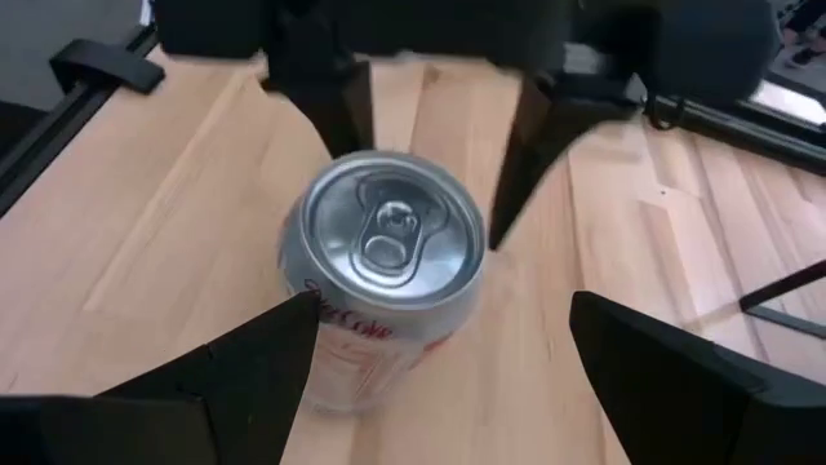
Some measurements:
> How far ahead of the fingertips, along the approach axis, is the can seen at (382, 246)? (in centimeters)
1.3 centimeters
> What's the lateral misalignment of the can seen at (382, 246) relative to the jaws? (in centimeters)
1.8 centimeters to the left
